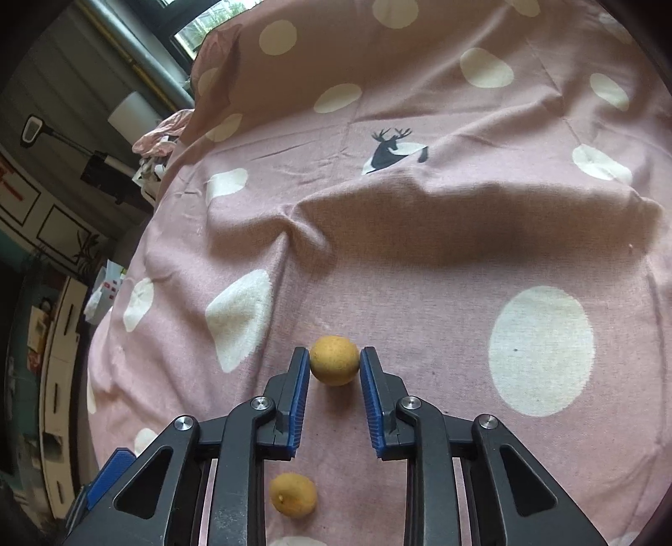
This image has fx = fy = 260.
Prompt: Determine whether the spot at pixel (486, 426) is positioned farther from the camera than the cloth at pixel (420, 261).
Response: No

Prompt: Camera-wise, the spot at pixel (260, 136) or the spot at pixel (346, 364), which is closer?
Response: The spot at pixel (346, 364)

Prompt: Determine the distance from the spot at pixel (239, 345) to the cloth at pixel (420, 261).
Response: 0.116 metres

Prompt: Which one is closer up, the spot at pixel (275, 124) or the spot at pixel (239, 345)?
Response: The spot at pixel (239, 345)

